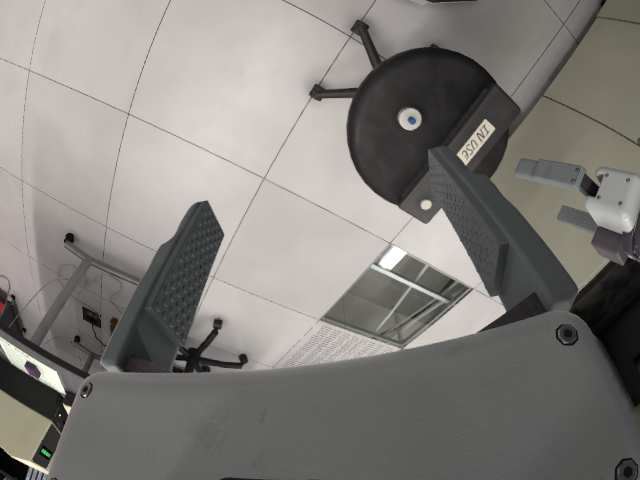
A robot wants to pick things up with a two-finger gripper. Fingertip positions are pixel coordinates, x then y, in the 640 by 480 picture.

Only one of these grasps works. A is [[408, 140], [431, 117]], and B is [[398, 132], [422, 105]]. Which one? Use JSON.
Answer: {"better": "B", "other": "misses"}

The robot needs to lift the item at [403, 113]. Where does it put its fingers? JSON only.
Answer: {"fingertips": [[396, 129], [420, 105]]}

